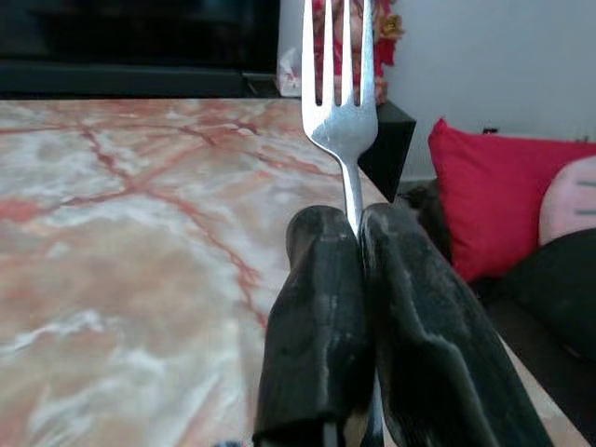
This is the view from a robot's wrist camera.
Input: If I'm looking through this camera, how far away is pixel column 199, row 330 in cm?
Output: That's 29 centimetres.
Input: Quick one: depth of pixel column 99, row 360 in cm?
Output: Pixel column 99, row 360 sits about 26 centimetres away.
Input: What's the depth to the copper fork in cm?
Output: I can't see the copper fork here.
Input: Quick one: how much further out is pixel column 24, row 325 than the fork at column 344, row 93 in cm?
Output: It's 16 centimetres farther away.
